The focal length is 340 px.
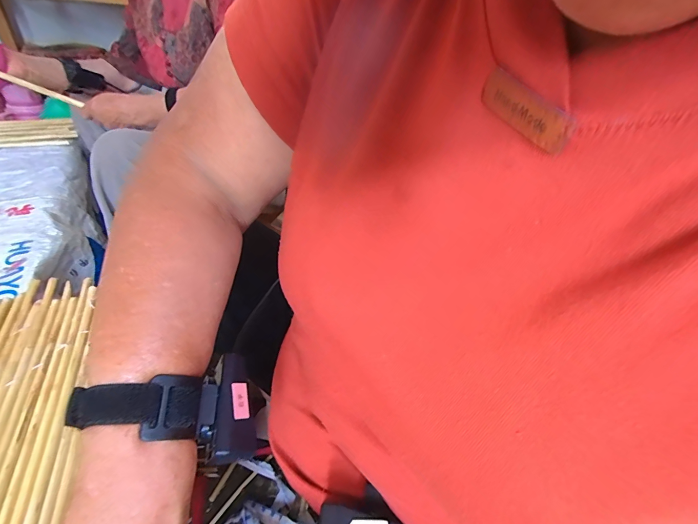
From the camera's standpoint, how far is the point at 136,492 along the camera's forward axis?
177 mm

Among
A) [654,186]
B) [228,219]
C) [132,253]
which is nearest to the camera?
[654,186]

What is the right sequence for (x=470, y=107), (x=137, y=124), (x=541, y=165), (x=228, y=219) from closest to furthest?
(x=541, y=165) < (x=470, y=107) < (x=228, y=219) < (x=137, y=124)

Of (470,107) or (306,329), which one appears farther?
(306,329)

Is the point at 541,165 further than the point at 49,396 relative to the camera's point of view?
No

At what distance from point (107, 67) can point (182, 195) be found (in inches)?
30.06

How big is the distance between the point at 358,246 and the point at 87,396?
0.175 meters

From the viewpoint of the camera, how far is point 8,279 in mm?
429

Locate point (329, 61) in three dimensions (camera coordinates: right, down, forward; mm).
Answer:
(-10, -105, 178)

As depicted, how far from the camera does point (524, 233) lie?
126mm

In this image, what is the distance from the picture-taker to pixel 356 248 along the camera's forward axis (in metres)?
0.187

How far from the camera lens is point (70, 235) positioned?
21.05 inches

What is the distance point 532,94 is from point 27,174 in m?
0.893

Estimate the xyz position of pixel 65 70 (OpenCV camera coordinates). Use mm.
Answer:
(-570, -385, 683)

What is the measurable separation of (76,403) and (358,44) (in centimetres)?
25.0

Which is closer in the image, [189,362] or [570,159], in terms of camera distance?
[570,159]

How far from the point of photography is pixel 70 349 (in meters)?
0.369

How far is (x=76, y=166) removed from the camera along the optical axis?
30.00 inches

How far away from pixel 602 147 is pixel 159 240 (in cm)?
22.8

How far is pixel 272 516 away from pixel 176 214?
1.597ft

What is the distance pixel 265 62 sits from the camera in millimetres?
196

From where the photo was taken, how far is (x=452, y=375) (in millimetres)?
141

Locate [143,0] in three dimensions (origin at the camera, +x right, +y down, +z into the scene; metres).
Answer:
(-0.418, -0.532, 0.692)
